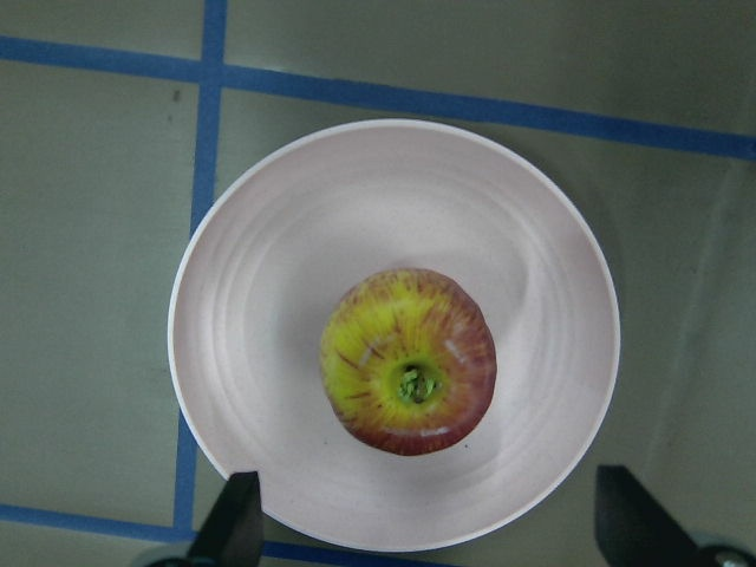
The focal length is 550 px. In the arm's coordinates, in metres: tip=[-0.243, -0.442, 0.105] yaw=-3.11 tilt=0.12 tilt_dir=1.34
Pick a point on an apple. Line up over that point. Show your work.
Apple: at (409, 362)
Going straight down, the gripper lands at: (418, 423)
Gap right in the picture: about -0.003 m
Gap up in the picture: about 0.022 m
Picture right, in the arm's axes = (cos(yaw), sin(yaw)) = (cos(-3.11), sin(-3.11)) = (-1.000, -0.032)
Picture up, in the arm's axes = (-sin(yaw), cos(yaw)) = (0.032, -1.000)
Move = gap right * picture right + gap up * picture up = -0.003 * (-1.000, -0.032) + 0.022 * (0.032, -1.000) = (0.004, -0.022) m
Goal = tip + move = (-0.243, -0.442) + (0.004, -0.022) = (-0.239, -0.464) m
Distance to move = sqrt(0.004^2 + (-0.022)^2) = 0.022 m
Already lined up (within 0.02 m)? 0.022 >= 0.02, so no
